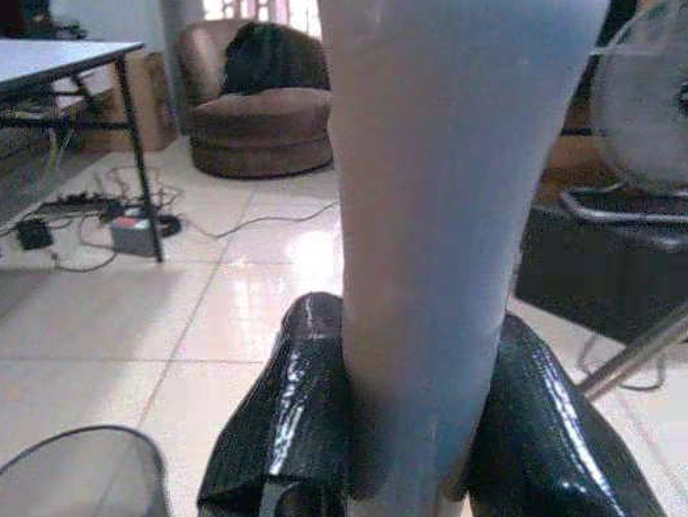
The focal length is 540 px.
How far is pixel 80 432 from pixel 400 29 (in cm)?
81.6

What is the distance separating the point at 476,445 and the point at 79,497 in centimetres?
89.5

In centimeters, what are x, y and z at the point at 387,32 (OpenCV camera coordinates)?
(0.5, -2.8, 6.7)

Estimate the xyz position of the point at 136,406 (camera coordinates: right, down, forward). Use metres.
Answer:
(-0.431, 0.308, 1.119)

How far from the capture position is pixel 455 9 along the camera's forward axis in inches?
2.46

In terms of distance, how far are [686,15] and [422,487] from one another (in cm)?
139.4

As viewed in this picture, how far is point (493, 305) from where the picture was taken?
0.060 metres

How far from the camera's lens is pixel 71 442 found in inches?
29.30

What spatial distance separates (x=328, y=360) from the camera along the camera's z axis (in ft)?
0.226

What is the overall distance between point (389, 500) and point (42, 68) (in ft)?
3.818

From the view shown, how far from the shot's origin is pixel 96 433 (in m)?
0.747

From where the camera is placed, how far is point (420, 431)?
0.066 m

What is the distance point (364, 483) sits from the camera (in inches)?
2.90

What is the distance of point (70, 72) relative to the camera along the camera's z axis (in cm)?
109.5

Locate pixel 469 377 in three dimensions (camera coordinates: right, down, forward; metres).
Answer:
(0.015, 0.014, 0.063)

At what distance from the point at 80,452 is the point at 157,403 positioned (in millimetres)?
366

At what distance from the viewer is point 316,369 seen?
0.218ft
